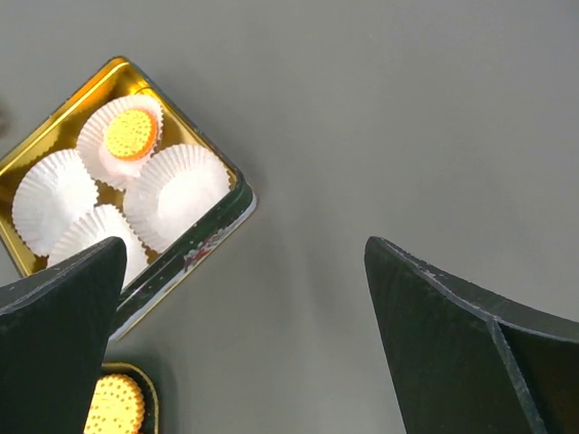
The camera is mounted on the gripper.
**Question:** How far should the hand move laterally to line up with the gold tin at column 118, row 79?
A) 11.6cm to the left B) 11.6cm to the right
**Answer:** A)

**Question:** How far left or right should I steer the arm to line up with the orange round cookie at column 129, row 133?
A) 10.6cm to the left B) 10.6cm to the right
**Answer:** A)

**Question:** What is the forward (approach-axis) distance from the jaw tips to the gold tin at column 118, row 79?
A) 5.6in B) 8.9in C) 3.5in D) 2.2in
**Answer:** B)

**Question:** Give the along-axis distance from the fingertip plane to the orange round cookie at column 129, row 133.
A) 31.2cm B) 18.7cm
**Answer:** B)

